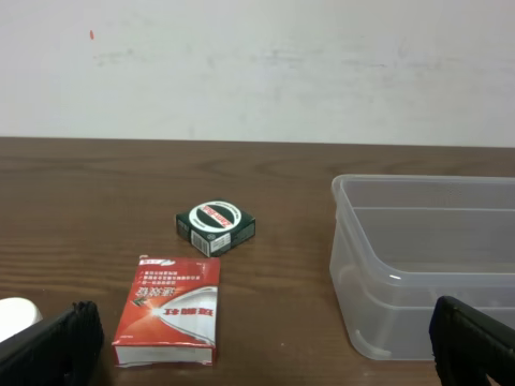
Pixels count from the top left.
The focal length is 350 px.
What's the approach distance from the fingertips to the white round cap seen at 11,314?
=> 52 millimeters
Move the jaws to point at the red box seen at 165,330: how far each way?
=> 66 millimeters left; 125 millimeters down
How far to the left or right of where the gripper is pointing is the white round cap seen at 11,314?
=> 118 millimeters left
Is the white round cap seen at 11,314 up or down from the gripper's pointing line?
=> down
